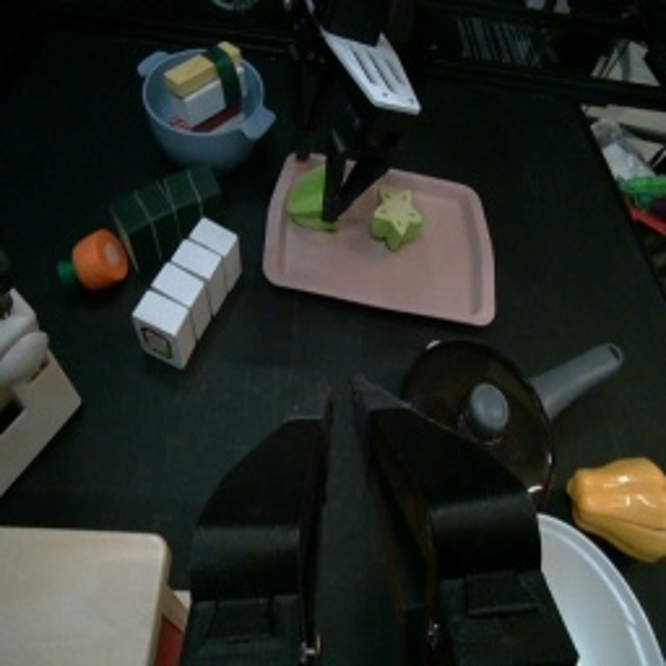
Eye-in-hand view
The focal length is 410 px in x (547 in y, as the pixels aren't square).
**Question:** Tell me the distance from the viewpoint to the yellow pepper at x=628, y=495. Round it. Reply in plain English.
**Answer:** The depth of the yellow pepper at x=628, y=495 is 26 cm.

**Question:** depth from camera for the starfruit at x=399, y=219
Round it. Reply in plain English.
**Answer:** Along the camera's viewing axis, the starfruit at x=399, y=219 is 36 cm out.

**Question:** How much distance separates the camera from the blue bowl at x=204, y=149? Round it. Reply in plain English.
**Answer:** The camera is separated from the blue bowl at x=204, y=149 by 37 cm.

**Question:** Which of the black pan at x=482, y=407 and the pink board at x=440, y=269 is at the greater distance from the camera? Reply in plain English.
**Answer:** As for the black pan at x=482, y=407 and the pink board at x=440, y=269, the farther away is the pink board.

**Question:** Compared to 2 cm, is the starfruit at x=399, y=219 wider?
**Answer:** Yes

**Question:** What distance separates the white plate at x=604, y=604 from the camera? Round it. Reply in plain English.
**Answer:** From where the picture was taken, the white plate at x=604, y=604 is about 23 cm away.

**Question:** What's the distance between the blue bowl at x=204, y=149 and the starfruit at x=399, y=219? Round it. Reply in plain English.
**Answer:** The blue bowl at x=204, y=149 and the starfruit at x=399, y=219 are 18 cm apart.

